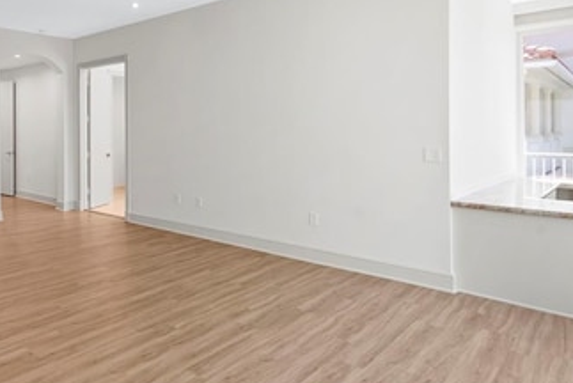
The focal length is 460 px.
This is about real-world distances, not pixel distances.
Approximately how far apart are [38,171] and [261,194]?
17.3 feet

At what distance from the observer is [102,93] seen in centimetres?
733

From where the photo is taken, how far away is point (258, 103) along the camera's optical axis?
504 cm

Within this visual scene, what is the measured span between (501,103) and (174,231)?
4077 mm

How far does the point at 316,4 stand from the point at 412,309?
2847 millimetres

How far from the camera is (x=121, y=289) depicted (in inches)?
148

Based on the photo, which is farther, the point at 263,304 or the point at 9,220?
the point at 9,220

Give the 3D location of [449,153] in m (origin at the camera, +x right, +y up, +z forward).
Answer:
(1.25, 0.35, 4.11)

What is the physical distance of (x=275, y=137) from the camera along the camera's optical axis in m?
4.96

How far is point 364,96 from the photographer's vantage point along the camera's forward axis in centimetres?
439

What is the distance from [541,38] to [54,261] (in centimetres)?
632

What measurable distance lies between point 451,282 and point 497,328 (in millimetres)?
654

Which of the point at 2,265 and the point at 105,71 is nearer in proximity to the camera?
the point at 2,265

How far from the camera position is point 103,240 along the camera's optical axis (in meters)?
5.37

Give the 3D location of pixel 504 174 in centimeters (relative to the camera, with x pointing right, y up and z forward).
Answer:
(235, 25, 590)

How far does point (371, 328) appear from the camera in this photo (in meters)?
3.41

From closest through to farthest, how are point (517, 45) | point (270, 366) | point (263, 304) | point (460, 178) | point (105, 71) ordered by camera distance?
1. point (270, 366)
2. point (263, 304)
3. point (460, 178)
4. point (517, 45)
5. point (105, 71)

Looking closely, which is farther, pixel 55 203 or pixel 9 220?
pixel 55 203

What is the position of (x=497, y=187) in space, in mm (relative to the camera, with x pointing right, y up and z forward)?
(1994, 100, 5188)

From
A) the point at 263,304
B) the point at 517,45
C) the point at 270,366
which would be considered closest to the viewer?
the point at 270,366

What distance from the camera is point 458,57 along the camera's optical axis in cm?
419

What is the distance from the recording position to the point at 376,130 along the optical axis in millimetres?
4373

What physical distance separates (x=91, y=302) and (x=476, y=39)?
4.15 meters
